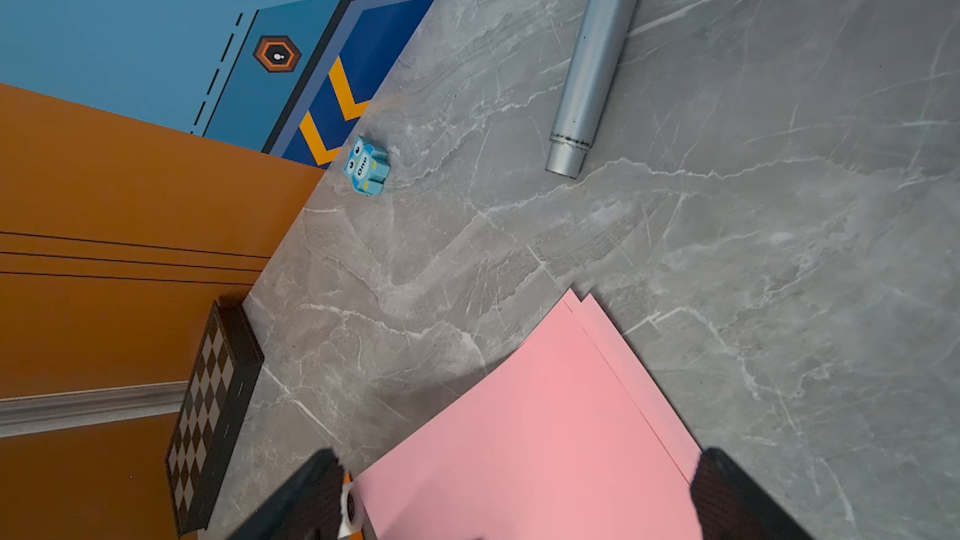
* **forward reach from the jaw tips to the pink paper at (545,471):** 14.1cm
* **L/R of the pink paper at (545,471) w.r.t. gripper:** Right
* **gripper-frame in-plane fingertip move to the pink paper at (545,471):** Right by 1.8cm, down by 19.7cm
